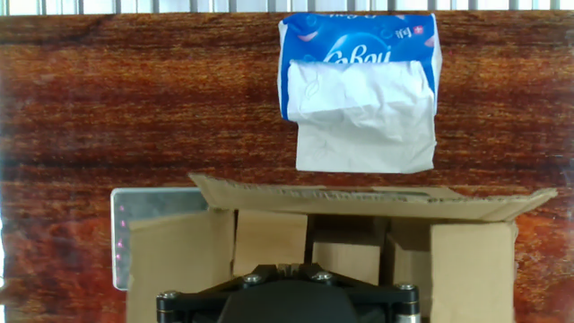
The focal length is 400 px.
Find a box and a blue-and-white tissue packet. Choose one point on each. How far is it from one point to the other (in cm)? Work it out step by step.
Box: at (449, 225), depth ~ 27.1 cm
Blue-and-white tissue packet: at (361, 61), depth ~ 36.4 cm
Difference in the image plane ~ 14.0 cm
Depth difference = 36.4 - 27.1 = 9.3 cm
Total distance = sqrt(difference in the image plane**2 + depth difference**2) = sqrt(14.0**2 + 9.3**2) = 16.8 cm
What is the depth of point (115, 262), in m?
0.423
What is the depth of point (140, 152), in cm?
43.0
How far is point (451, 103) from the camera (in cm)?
41.4
